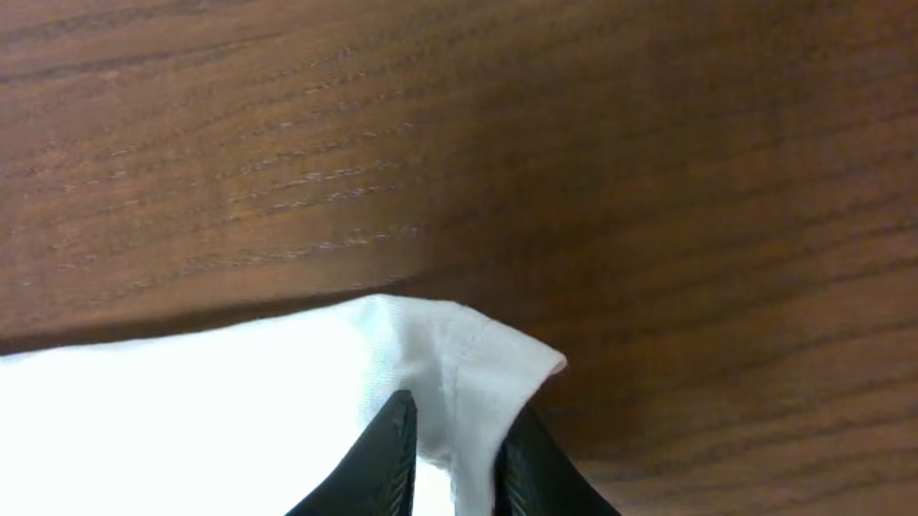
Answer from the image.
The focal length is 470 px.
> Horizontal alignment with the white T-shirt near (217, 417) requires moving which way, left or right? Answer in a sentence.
The answer is left.
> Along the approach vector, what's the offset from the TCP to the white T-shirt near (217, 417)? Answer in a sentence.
The white T-shirt near (217, 417) is 1.2 centimeters ahead.
